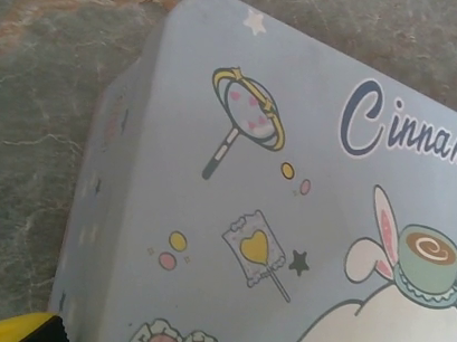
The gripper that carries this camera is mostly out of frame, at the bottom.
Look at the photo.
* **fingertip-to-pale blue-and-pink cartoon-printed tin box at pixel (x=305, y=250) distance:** 0.020 meters
